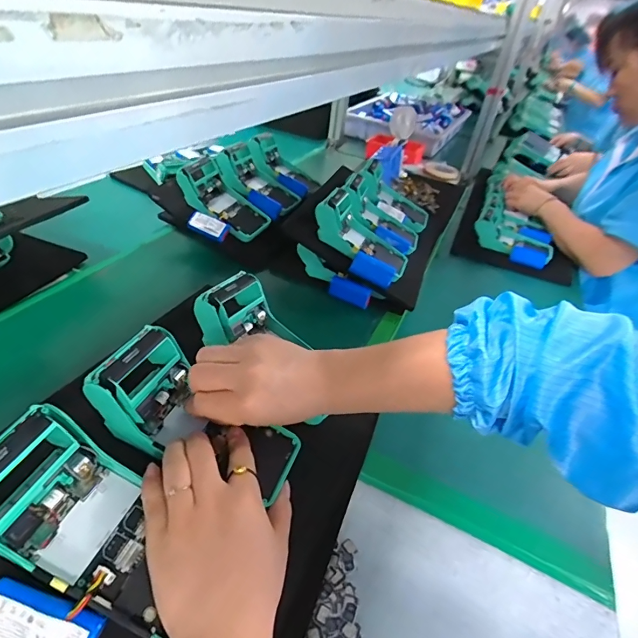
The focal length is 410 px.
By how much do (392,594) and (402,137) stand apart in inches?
44.99

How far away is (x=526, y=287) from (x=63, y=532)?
0.90m

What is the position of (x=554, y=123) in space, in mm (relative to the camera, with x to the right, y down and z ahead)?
(1264, -1052, 2190)

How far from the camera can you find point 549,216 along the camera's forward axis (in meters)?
0.95

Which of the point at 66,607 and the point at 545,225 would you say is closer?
the point at 66,607

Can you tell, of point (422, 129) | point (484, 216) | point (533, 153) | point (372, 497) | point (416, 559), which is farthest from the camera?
point (533, 153)

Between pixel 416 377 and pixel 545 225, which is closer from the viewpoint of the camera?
pixel 416 377

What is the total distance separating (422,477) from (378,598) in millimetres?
134

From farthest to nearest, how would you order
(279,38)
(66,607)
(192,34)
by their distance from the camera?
(66,607)
(279,38)
(192,34)

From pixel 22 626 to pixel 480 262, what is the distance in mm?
880

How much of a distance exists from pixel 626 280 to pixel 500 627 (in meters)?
0.74

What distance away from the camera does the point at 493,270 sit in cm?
87.5

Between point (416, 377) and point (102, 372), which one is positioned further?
point (416, 377)

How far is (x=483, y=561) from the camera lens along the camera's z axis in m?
0.38

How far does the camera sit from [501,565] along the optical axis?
38.3cm

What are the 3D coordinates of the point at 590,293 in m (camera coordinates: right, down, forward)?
(0.586, -0.055, 0.879)

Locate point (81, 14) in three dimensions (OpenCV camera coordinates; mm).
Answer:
(-56, -71, 96)

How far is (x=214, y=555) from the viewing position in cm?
25.0

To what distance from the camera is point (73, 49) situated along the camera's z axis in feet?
0.31

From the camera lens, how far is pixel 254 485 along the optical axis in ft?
0.96

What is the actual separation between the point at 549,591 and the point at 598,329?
0.26 meters

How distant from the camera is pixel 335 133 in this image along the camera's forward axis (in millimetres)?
1366

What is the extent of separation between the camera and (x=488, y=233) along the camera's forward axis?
0.91m
